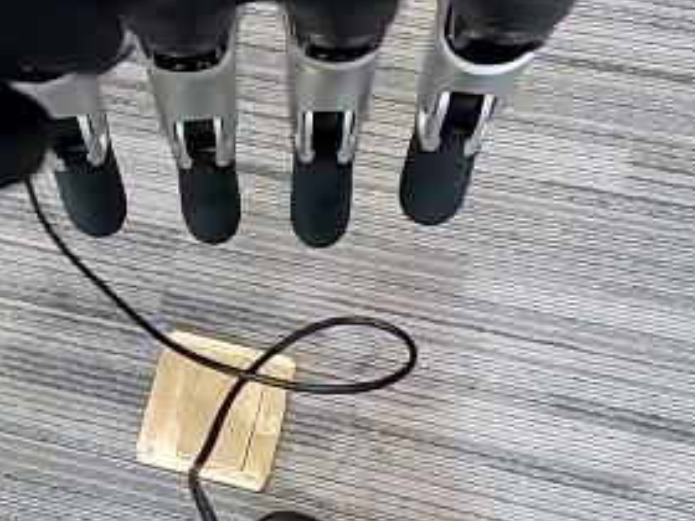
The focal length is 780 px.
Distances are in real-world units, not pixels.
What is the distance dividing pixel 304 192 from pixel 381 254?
0.416m

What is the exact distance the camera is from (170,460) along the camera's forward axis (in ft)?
1.880

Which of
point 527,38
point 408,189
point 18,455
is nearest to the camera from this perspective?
point 527,38

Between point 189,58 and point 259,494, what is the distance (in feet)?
1.575

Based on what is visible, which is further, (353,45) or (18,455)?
(18,455)

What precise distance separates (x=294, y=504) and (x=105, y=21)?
1.795ft

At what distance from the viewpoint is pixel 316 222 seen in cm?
21.1

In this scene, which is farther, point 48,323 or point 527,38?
point 48,323

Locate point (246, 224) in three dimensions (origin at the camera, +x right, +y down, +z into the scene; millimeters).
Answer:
(-80, -28, 625)

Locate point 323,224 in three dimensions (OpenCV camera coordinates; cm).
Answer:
(-0.7, -0.9, 21.1)

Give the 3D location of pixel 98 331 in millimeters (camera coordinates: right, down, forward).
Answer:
(-195, 54, 598)

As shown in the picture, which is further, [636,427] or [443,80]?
[636,427]

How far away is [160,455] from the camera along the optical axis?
57.3cm

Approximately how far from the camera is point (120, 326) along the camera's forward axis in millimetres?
600

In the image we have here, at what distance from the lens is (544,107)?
65.1cm

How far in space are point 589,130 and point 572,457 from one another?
0.813 ft

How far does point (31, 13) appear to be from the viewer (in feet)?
0.183

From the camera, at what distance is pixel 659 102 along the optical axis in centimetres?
65.3

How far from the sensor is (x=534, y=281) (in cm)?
61.7

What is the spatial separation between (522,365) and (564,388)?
0.035m

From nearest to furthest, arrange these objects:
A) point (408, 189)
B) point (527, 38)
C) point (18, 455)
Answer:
point (527, 38) → point (408, 189) → point (18, 455)

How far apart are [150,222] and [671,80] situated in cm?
40.8

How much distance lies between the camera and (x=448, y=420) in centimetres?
58.9
